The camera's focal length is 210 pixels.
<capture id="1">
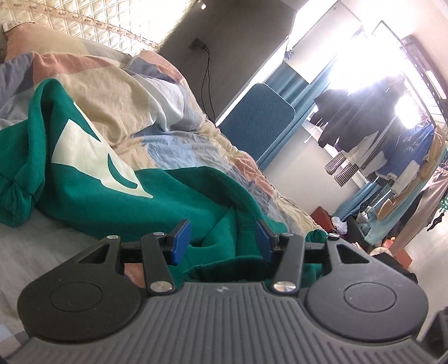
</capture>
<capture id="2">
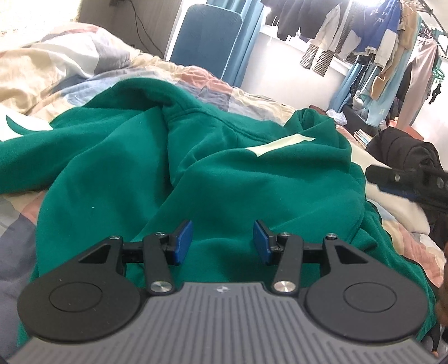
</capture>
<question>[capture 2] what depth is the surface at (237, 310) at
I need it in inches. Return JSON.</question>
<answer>{"answer_in": 2.0}</answer>
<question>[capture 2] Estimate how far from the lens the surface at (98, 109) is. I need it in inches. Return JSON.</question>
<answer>{"answer_in": 11.7}</answer>
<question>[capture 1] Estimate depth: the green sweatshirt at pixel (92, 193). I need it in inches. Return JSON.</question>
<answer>{"answer_in": 8.3}</answer>
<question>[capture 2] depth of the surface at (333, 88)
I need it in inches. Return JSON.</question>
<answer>{"answer_in": 85.8}</answer>
